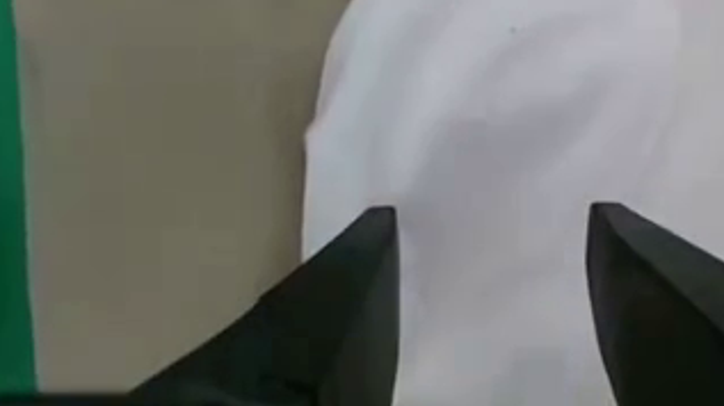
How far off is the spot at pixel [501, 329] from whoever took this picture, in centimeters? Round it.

14 centimeters.

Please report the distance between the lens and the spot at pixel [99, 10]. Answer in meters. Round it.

0.17 meters.

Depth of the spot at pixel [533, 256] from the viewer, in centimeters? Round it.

13 centimeters.

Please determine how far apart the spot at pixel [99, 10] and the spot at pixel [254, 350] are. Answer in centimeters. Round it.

13 centimeters.

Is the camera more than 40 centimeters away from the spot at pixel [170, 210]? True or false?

False.

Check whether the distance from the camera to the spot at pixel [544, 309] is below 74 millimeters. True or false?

False.

